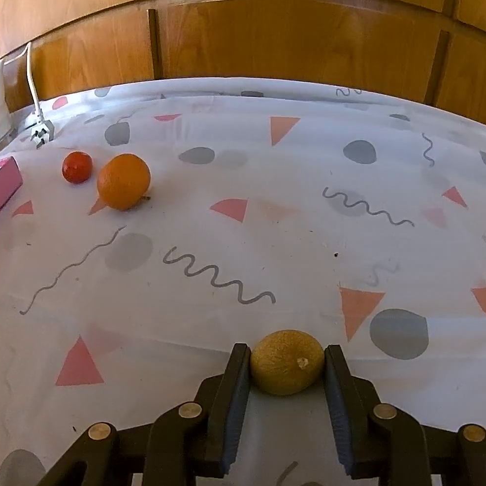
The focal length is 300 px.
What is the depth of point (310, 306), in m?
0.143
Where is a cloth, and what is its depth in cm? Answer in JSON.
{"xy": [441, 245], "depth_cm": 18.1}
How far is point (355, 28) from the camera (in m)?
0.283
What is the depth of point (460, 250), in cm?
18.0
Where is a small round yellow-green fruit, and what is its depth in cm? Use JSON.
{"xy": [286, 363], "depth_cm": 10.7}
